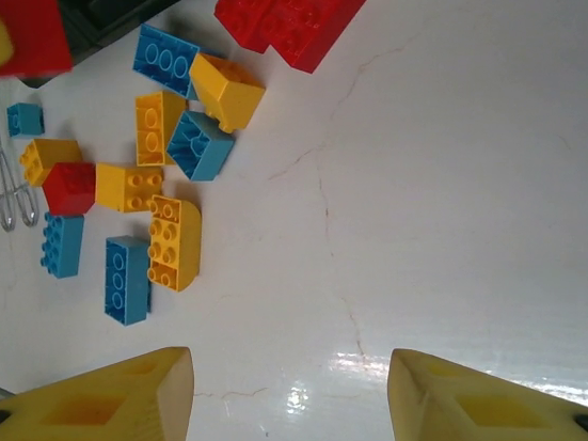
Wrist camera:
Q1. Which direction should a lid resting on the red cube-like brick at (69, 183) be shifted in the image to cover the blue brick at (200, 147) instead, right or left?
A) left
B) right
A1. B

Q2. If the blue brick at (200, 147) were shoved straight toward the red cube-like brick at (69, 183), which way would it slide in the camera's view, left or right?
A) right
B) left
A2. B

